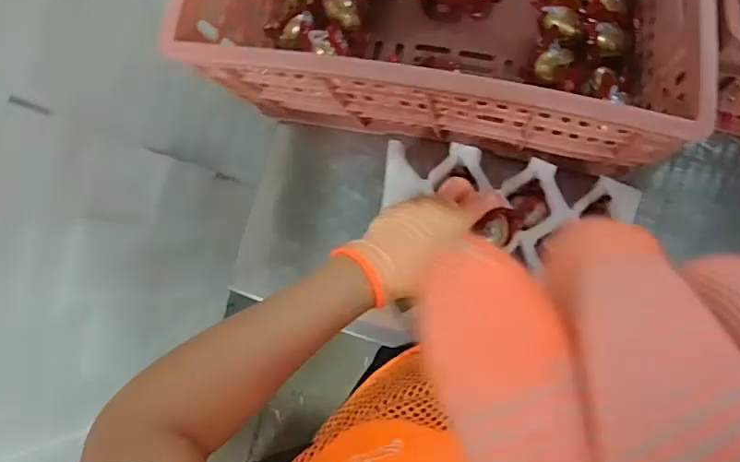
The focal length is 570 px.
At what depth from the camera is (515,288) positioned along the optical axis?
43.4 cm

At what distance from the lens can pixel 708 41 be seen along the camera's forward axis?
0.369 metres

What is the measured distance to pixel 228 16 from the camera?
0.532 m

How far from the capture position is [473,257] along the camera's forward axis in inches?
17.86

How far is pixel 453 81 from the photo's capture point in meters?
0.454

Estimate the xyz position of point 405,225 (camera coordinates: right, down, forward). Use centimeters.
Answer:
(3.0, -0.4, 47.6)

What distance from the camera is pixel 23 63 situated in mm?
514

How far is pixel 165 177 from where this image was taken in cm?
86.4

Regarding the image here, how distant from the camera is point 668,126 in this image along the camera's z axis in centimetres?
39.5

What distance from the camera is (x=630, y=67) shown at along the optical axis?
22.56 inches
